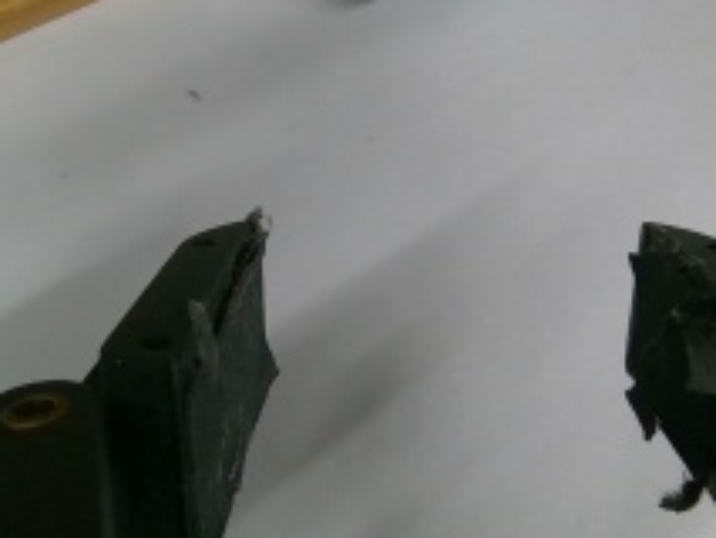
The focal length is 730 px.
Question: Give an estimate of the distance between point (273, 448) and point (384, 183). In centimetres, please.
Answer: About 6.3 centimetres, straight-line.

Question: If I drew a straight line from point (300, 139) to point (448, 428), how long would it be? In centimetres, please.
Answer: I get 7.2 centimetres.

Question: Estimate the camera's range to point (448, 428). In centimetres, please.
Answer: Close to 15.5 centimetres.

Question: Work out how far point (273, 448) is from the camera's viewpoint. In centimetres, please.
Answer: 14.7 centimetres or so.

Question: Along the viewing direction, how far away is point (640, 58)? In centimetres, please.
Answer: Estimated at 19.0 centimetres.

